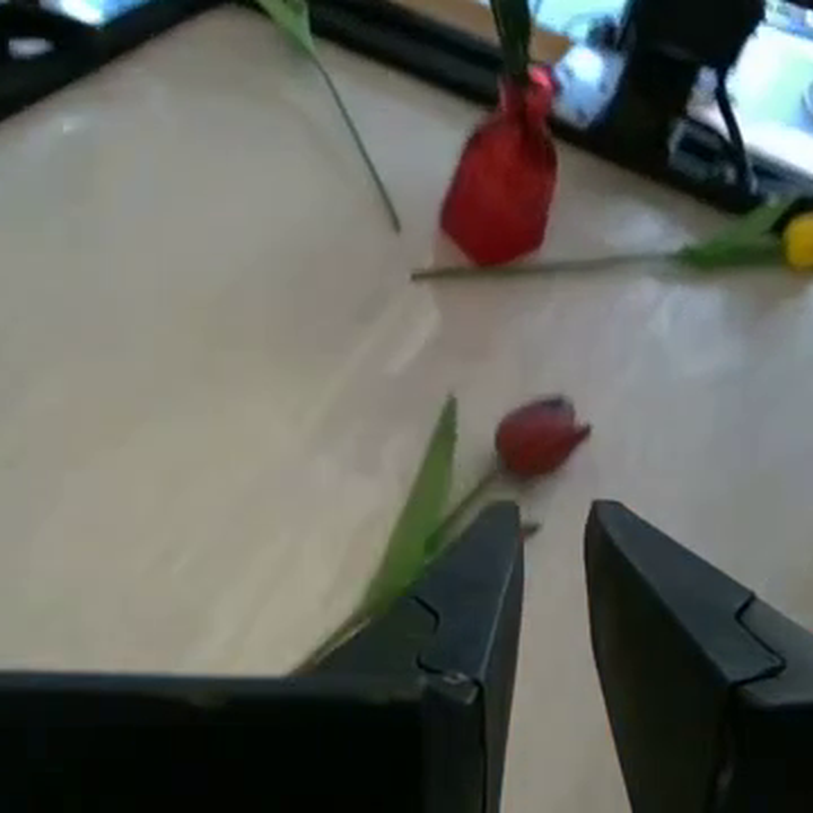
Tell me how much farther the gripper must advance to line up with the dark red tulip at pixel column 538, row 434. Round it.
24 cm.
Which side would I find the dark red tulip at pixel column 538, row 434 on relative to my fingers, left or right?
Right.
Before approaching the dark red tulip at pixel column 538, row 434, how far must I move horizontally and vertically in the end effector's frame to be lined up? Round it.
Right by 2 cm, down by 8 cm.
